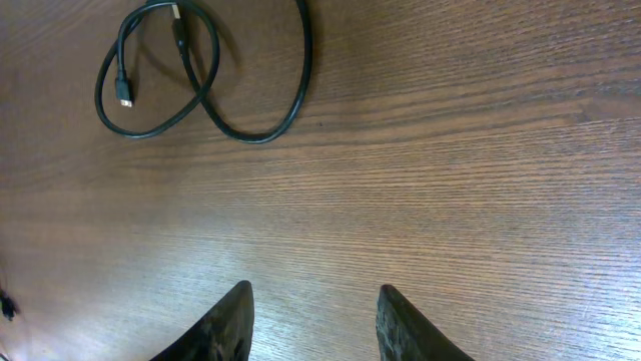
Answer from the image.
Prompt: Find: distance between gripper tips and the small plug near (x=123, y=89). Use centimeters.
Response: 31.4 cm

